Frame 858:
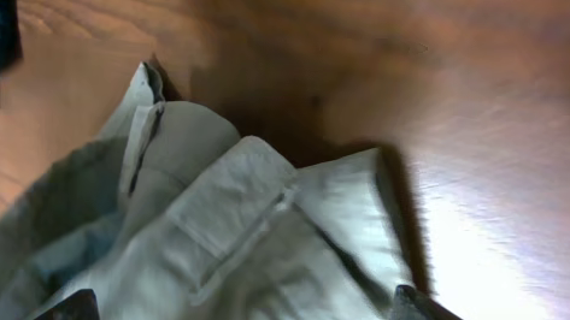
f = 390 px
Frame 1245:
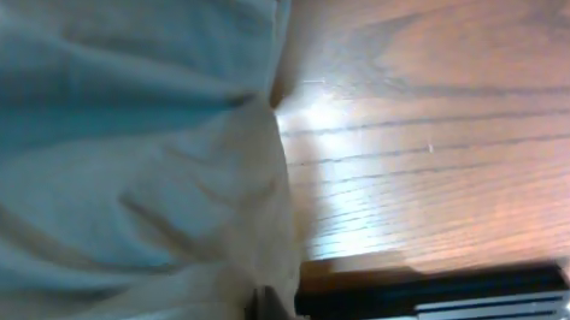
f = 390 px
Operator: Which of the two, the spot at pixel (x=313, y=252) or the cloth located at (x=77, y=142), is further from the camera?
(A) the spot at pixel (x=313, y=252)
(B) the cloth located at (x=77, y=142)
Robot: A
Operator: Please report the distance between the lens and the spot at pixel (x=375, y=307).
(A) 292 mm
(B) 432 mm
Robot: A
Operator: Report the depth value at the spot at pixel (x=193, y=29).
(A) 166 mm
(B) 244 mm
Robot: A
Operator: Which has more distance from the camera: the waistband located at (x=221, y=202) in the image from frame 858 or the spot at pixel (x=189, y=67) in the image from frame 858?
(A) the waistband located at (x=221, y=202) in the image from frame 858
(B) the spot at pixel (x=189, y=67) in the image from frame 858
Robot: B
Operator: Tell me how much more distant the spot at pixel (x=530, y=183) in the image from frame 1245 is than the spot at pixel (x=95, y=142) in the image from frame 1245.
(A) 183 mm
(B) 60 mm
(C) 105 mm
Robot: B
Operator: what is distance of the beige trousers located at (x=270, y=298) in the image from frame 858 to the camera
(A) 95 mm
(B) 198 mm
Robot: B
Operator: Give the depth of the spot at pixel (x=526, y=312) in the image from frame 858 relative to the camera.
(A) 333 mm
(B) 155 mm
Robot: B
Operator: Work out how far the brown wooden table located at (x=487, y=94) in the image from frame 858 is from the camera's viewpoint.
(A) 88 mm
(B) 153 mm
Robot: B
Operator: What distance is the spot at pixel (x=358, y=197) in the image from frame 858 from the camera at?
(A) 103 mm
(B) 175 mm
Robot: B
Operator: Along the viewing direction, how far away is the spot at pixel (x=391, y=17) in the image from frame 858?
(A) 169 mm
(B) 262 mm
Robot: A
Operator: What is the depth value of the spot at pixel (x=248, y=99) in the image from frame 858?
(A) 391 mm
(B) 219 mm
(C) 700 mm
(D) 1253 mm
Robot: B
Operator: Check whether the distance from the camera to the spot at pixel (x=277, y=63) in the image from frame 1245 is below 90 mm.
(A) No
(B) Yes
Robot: A
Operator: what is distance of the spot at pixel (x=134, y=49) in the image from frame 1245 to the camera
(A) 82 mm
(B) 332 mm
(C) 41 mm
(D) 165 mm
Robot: D
